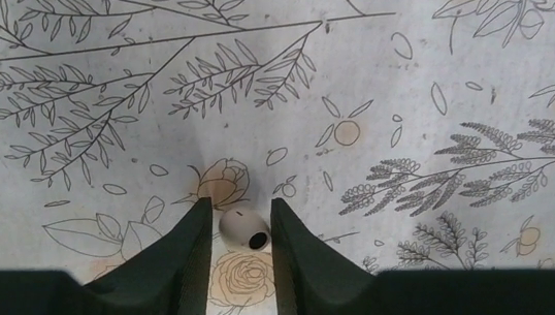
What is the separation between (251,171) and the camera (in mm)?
151

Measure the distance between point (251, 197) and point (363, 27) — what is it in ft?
0.222

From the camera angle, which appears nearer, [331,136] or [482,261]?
[331,136]

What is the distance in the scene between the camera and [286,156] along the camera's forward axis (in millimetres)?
152

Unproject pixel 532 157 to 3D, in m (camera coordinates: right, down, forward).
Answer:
(0.099, 0.000, 0.178)

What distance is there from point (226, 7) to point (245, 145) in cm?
4.4

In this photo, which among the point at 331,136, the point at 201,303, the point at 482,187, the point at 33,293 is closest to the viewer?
the point at 33,293

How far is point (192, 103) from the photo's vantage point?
0.453 ft

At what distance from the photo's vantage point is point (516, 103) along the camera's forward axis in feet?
0.547

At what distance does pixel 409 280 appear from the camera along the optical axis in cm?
3.5

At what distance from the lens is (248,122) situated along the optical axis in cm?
14.5

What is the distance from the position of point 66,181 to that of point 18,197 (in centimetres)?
1.6

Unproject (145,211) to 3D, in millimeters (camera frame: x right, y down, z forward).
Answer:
(-45, 18, 147)

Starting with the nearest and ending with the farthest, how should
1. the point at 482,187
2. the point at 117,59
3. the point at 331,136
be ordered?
the point at 117,59 → the point at 331,136 → the point at 482,187

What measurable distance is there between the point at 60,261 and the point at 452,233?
0.148 metres

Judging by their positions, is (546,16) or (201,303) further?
(546,16)

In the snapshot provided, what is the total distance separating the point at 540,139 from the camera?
0.175 meters

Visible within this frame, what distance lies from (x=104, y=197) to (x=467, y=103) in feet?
0.426

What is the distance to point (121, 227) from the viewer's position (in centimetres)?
14.7

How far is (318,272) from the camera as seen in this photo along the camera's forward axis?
0.085 metres

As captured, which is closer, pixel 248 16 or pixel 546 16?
pixel 248 16

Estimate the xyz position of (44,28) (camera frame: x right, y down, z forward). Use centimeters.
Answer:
(-6.6, -3.6, 12.0)

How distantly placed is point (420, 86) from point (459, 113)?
0.020m
